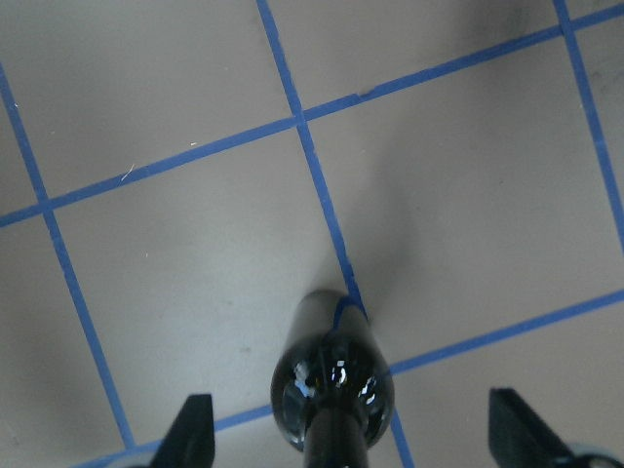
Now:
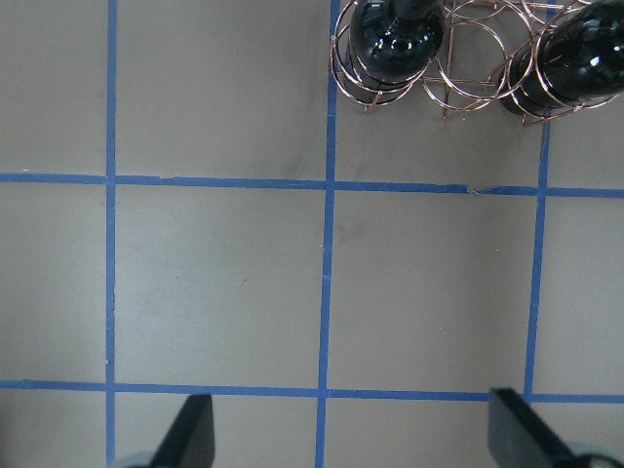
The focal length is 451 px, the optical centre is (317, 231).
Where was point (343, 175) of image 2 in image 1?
[579, 9]
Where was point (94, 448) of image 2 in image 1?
[382, 452]
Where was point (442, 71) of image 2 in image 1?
out of view
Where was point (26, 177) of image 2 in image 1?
[198, 153]
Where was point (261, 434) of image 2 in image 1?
[581, 364]
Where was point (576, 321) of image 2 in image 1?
out of view
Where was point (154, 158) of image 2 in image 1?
[343, 72]
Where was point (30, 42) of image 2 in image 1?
out of view
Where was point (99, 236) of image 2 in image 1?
[308, 192]
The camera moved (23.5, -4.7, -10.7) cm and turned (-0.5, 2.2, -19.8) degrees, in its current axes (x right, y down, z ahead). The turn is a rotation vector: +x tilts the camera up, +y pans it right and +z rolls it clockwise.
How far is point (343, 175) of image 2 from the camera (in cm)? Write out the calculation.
Same point in image 1: (579, 9)
Lens distortion: small
Without the rotation = (579, 9) rotated by (0.5, -2.2, 19.8) degrees = (616, 107)
Shift in x = 616 − 343 = 273 px
Pixels from centre = 616 − 317 = 299 px
Depth = (focal length × move right − pixels from centre × move ahead) / shift = (451 × 23.5 − 299 × (-10.7)) / 273 = (10598.5 − (-3199.3)) / 273 = 13797.8 / 273 = 50.5 cm
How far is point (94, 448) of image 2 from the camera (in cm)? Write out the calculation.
Same point in image 1: (382, 452)
Lens distortion: small
Without the rotation = (382, 452) rotated by (0.5, -2.2, 19.8) degrees = (287, 453)
Shift in x = 287 − 94 = 193 px
Pixels from centre = 287 − 317 = -30 px
Depth = (focal length × move right − pixels from centre × move ahead) / shift = (451 × 23.5 − (-30) × (-10.7)) / 193 = (10598.5 − 321) / 193 = 10277.5 / 193 = 53.3 cm
